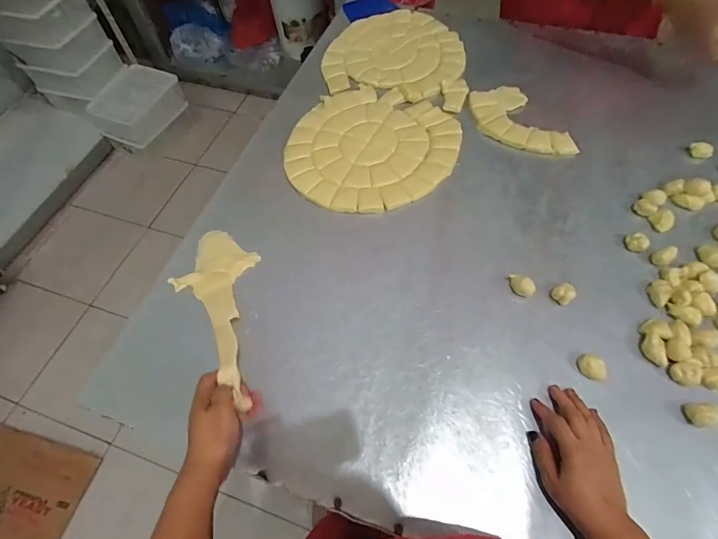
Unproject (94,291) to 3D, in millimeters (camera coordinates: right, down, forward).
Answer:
(-1102, 92, 1661)

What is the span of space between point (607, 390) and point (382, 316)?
31.0 cm

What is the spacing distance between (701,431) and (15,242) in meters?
2.289

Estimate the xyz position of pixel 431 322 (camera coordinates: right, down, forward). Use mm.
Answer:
(106, 77, 585)

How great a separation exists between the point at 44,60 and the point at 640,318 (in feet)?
8.284

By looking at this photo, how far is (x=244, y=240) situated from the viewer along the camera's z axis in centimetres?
66.2

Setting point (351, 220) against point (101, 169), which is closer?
point (351, 220)

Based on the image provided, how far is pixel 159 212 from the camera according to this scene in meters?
1.901

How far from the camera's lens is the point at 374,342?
0.579m

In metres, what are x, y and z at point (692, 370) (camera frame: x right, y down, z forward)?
(0.429, 0.131, 0.513)

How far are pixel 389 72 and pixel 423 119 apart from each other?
6.41 inches

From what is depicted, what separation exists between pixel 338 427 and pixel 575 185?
22.50 inches

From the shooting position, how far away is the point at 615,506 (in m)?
0.422

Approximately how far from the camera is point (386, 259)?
64.1cm

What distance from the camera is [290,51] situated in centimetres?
227.8

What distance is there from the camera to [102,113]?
1868mm

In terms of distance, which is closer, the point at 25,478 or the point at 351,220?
the point at 351,220

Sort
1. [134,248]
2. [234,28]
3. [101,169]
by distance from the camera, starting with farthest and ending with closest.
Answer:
[234,28], [101,169], [134,248]

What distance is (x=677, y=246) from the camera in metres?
0.623

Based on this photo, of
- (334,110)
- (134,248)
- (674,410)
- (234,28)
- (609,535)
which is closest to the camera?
(609,535)

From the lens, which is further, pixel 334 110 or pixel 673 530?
pixel 334 110

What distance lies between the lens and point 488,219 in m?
0.666

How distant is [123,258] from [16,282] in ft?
1.308
